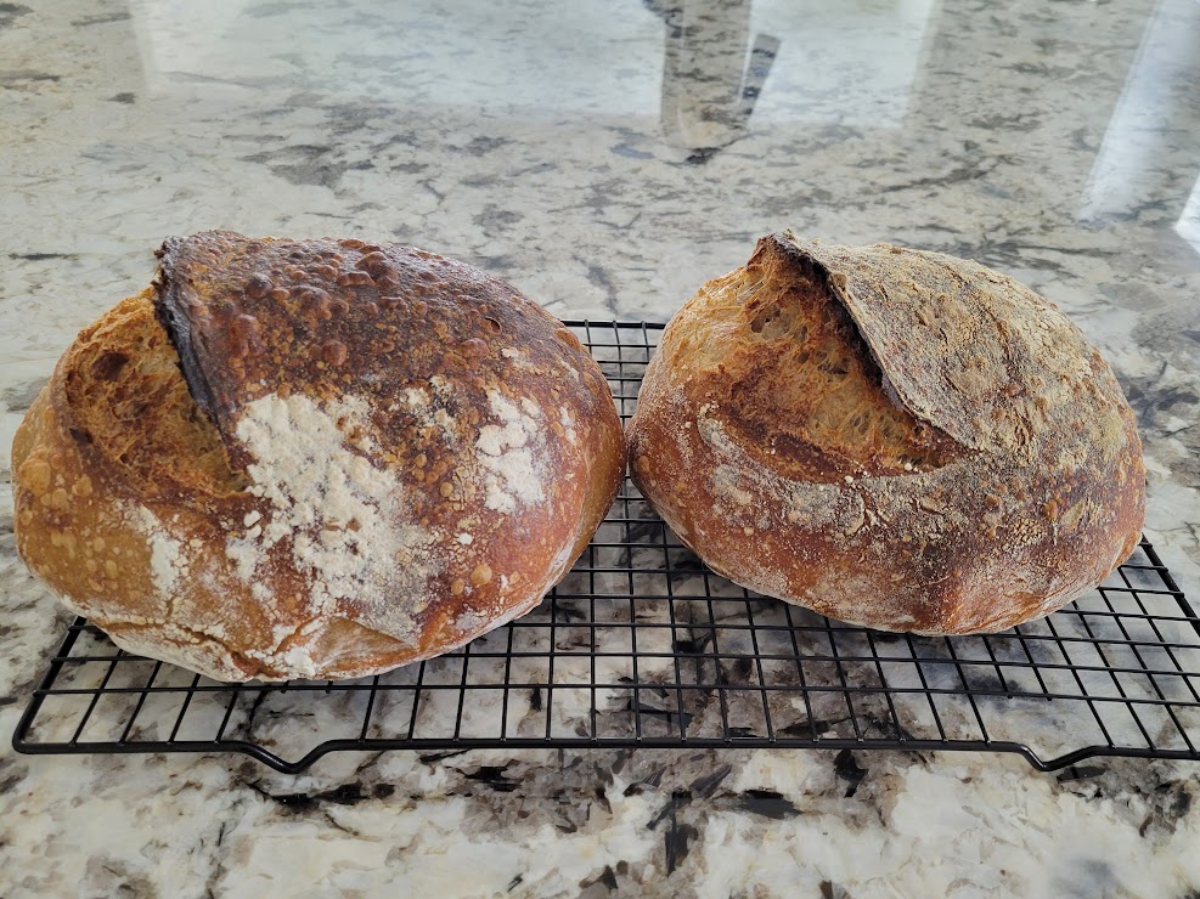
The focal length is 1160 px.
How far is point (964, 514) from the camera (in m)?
0.404
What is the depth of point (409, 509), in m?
0.375
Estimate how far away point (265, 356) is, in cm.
37.6
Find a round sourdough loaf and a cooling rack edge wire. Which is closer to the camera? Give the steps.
Round sourdough loaf: pixel (311, 461), depth: about 37.0 cm
Cooling rack edge wire: pixel (702, 666), depth: about 42.9 cm
Compare the depths: 37.0 < 42.9
Closer: round sourdough loaf
